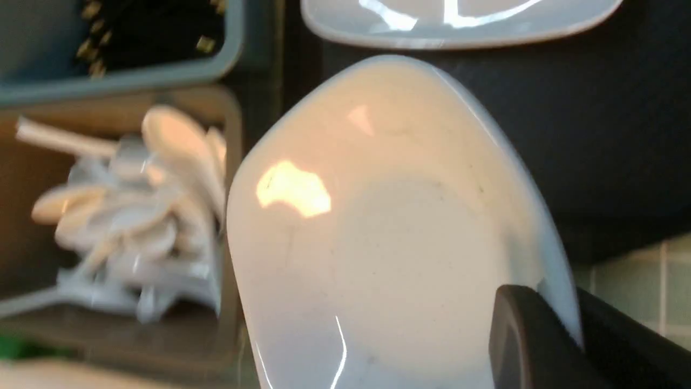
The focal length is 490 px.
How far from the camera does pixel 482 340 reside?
0.158 m

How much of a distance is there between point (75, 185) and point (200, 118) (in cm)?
14.6

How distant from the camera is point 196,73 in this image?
1.161ft

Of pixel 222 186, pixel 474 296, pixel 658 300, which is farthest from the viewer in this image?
pixel 222 186

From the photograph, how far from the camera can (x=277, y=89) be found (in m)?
0.433

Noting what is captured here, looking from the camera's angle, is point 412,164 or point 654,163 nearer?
point 412,164

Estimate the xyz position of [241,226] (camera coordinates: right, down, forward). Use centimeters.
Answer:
(-4.2, 1.0, 19.5)

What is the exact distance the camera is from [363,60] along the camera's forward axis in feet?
1.309

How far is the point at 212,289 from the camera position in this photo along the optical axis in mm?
408

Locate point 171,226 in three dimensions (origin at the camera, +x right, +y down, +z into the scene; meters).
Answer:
(-0.147, 0.021, 0.409)

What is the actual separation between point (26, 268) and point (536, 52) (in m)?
0.501

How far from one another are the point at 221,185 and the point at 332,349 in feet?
0.782

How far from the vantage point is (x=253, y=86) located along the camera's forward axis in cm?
44.4

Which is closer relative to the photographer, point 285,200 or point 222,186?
point 285,200

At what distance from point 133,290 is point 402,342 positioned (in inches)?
13.13

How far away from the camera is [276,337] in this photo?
0.624ft

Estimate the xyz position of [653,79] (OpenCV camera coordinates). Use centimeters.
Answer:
(19.4, -7.7, 31.1)

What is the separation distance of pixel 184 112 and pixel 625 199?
1.053ft

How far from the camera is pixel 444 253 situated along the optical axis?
0.533ft

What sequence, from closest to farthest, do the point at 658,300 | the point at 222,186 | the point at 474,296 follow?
1. the point at 474,296
2. the point at 658,300
3. the point at 222,186

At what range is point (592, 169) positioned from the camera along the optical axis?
0.323m

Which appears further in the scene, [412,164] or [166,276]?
[166,276]

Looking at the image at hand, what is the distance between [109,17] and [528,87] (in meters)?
0.416
